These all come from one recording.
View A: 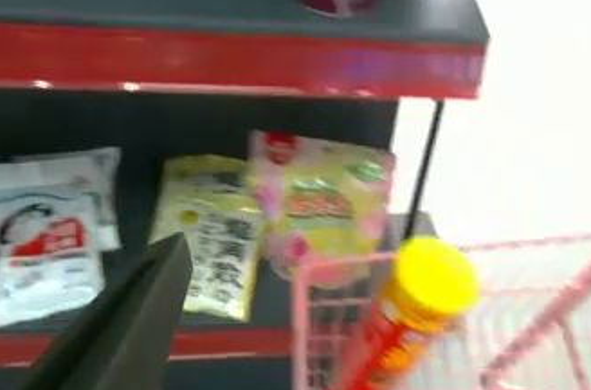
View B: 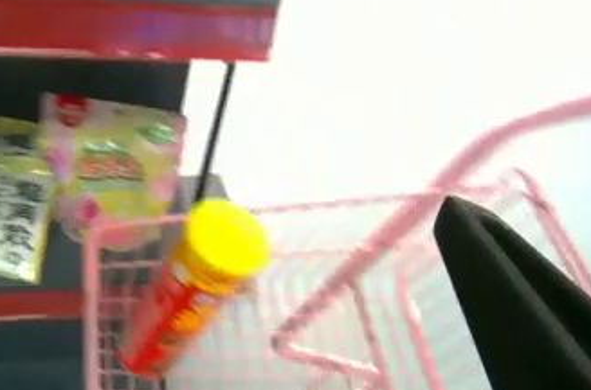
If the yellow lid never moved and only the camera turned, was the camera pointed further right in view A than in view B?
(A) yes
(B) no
B
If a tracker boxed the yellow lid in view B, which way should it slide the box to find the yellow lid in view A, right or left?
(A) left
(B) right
B
